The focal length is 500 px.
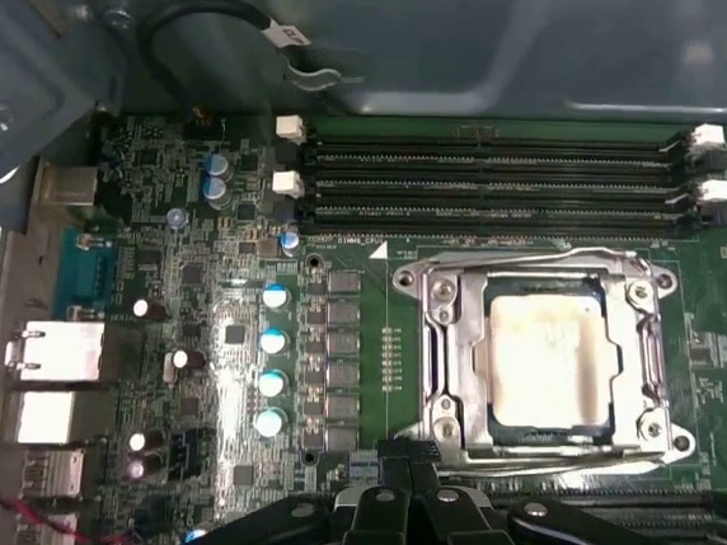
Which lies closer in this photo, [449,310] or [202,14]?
[202,14]

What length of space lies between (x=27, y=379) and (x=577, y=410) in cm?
17.0

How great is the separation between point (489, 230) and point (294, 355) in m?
0.084

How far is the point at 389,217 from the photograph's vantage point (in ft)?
0.603

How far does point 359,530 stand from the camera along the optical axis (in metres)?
0.099

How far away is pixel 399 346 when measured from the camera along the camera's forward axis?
177 mm

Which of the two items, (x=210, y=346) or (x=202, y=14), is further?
(x=210, y=346)

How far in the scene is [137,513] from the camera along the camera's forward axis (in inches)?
6.06

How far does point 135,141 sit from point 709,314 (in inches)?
8.82

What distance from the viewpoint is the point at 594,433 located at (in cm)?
16.7

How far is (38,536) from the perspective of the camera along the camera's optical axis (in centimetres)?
15.0

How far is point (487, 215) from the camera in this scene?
18.5 cm

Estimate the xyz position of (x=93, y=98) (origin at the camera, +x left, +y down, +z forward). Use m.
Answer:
(0.075, -0.049, 0.141)

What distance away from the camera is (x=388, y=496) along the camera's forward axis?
11.6 centimetres

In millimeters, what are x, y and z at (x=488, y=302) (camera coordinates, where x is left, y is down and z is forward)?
(-44, 11, 174)

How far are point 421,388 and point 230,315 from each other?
7.1 centimetres

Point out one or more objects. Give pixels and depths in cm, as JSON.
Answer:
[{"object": "cpu", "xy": [550, 356], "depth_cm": 16.8}, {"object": "green board", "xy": [225, 287], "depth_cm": 18.1}]

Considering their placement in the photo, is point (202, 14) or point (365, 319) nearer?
point (202, 14)
